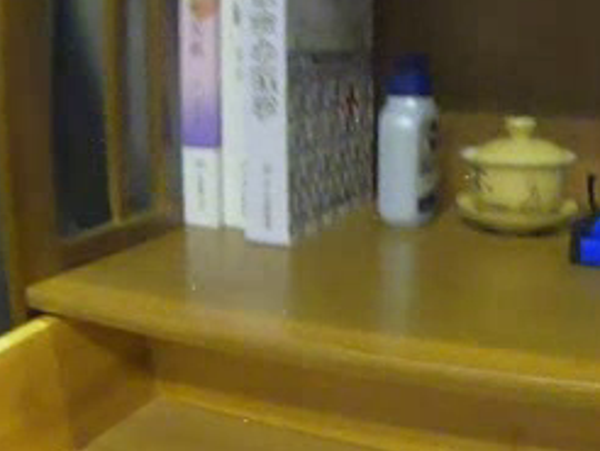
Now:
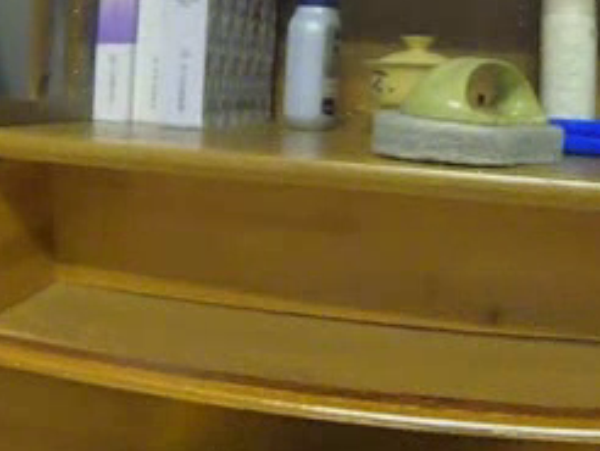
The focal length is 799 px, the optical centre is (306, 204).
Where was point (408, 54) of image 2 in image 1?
[510, 145]
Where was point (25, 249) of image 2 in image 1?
[119, 377]
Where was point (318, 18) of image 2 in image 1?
[410, 111]
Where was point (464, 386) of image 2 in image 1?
out of view
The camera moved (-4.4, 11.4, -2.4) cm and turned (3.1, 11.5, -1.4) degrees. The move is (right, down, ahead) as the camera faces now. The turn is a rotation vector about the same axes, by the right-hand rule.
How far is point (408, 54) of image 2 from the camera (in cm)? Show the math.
Match in image 1: (510, 145)
Lens distortion: too large to triangulate
Depth by eye ≈ 58.3 cm
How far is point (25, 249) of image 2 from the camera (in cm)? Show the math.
Match in image 1: (119, 377)
Lens distortion: too large to triangulate
Depth by eye ≈ 46.1 cm
